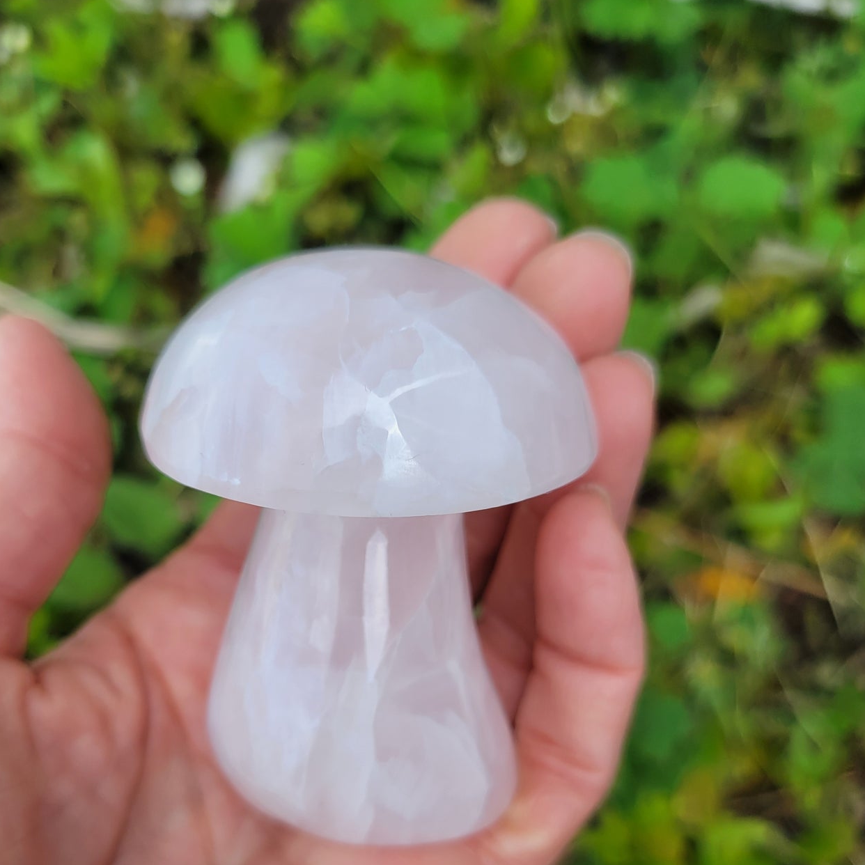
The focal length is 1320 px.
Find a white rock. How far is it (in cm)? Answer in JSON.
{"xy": [365, 525], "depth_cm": 19.0}
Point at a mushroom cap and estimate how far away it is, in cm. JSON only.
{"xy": [366, 391], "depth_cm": 16.3}
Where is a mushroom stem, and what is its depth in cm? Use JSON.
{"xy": [361, 682], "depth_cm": 19.7}
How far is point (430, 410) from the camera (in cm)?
16.3
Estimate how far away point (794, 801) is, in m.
0.249
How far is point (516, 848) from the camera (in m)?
0.214
